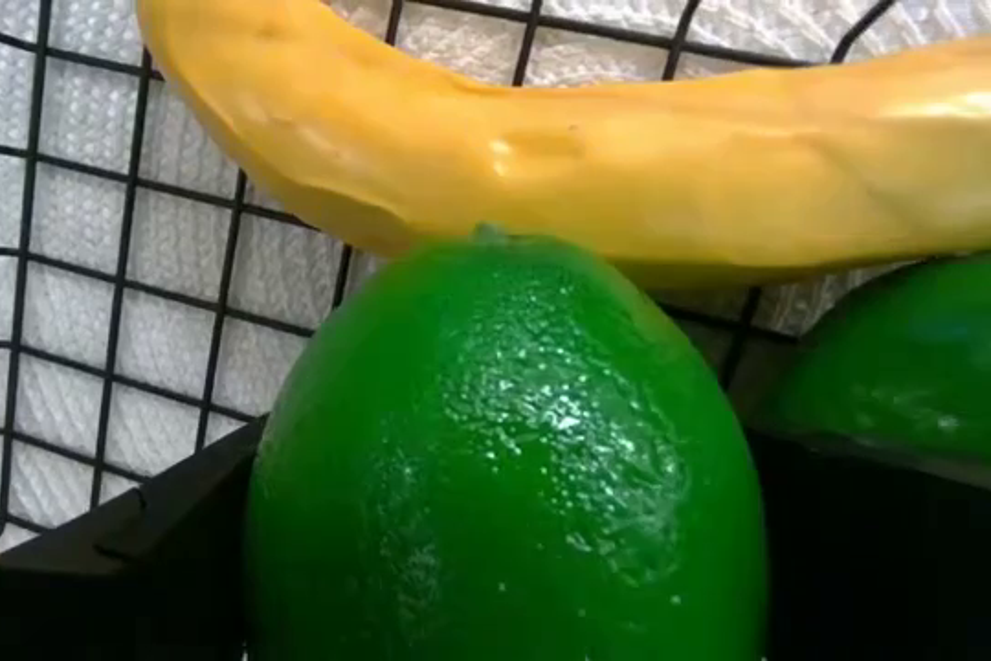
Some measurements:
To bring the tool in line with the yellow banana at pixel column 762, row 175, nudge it right.
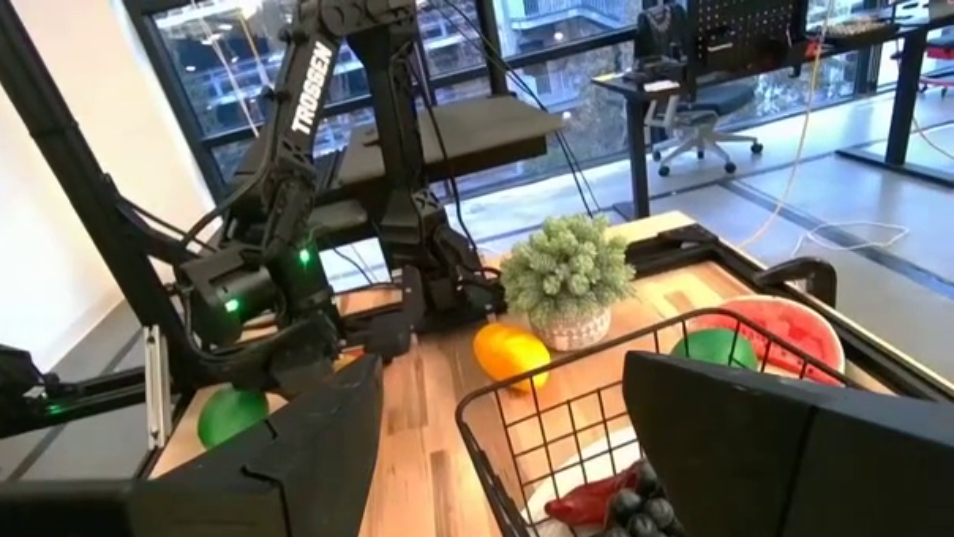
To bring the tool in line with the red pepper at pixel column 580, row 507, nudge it right.
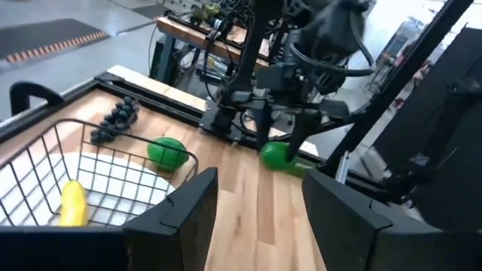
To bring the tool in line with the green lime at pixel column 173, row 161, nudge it left.
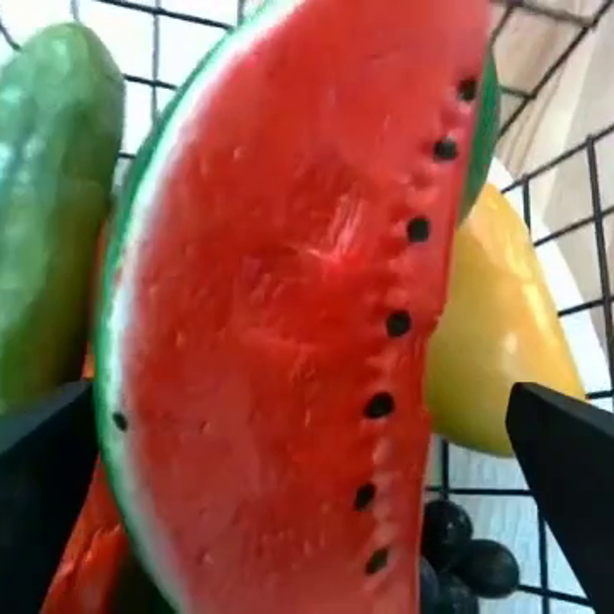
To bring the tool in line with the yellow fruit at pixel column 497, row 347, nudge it right.
